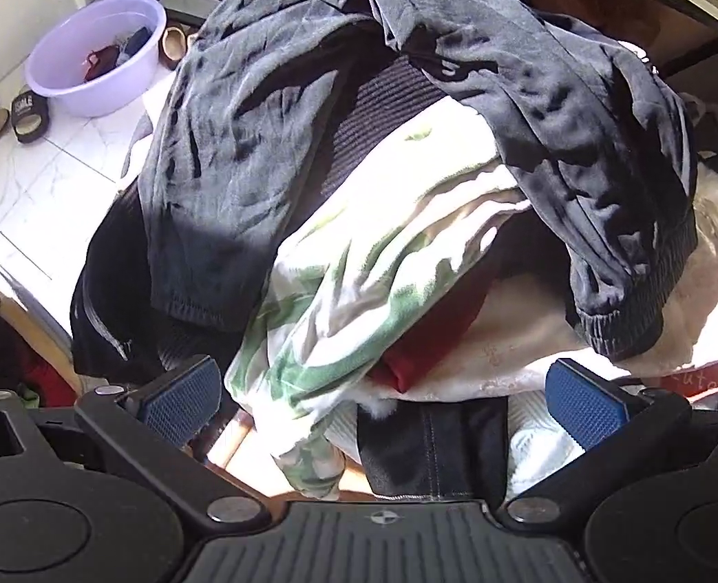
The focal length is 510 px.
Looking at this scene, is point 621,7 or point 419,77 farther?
point 621,7

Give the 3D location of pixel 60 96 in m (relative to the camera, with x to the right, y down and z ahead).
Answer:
(-0.789, -0.488, 1.118)

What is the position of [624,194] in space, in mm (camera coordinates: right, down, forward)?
(226, -79, 395)

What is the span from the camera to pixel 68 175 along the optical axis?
3.847 feet

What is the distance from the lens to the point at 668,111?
42.9cm

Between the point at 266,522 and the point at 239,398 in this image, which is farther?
the point at 239,398

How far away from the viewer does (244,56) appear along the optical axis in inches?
16.48

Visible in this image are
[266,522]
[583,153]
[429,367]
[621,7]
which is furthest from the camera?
[621,7]

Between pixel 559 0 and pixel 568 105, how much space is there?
64.8 cm

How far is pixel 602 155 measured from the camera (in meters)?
0.382

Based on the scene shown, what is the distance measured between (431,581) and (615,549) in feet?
0.075

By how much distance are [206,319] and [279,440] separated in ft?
0.430

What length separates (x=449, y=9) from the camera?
38.9cm

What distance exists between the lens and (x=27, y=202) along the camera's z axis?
1.140 meters

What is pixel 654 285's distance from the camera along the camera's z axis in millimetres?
428

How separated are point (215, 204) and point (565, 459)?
1.298ft

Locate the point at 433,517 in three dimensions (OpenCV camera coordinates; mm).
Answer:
(10, 30, 64)

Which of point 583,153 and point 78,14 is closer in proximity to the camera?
point 583,153

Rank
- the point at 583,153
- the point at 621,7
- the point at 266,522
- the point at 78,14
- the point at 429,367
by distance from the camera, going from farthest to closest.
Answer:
the point at 78,14
the point at 621,7
the point at 429,367
the point at 583,153
the point at 266,522

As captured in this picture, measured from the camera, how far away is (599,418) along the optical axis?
110 millimetres

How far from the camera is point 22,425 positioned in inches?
3.03

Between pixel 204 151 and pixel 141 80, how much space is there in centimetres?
101.0

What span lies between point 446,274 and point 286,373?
6.49 inches
